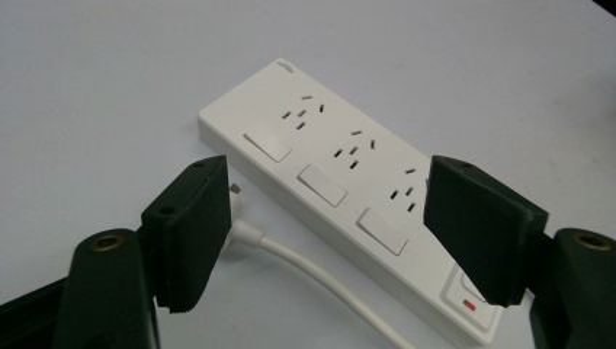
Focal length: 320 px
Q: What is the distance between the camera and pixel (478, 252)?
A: 85 millimetres
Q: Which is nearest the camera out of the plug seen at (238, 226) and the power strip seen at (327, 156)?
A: The plug
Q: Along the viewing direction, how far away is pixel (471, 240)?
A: 87 millimetres
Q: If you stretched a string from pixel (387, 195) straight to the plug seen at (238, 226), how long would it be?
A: 90 millimetres
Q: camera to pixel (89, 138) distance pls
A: 206 millimetres
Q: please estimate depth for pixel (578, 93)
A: 330 millimetres
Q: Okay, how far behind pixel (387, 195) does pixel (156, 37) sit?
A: 69 millimetres
